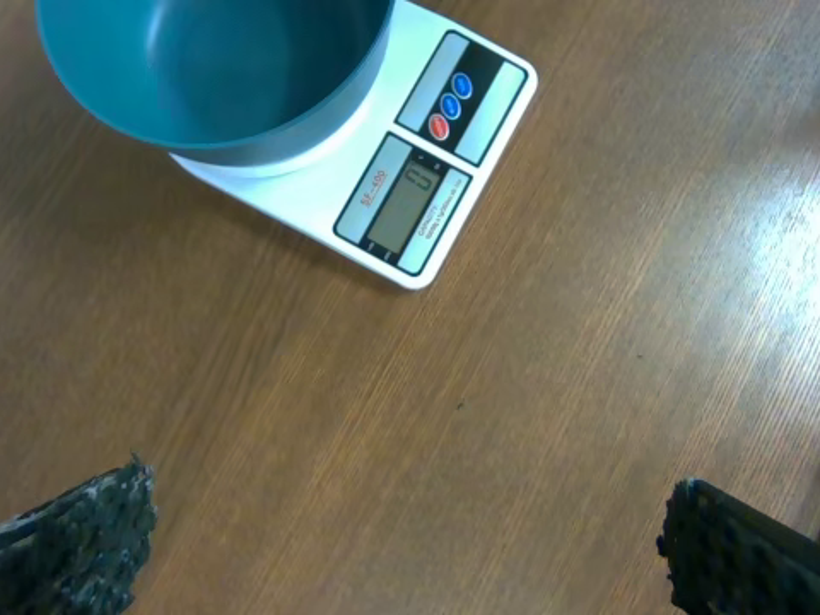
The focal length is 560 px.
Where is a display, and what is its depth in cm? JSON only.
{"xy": [414, 188], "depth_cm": 31.7}
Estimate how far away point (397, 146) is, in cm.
31.9
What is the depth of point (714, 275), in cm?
31.9
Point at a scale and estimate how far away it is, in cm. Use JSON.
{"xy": [376, 193], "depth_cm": 31.5}
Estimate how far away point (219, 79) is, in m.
0.312
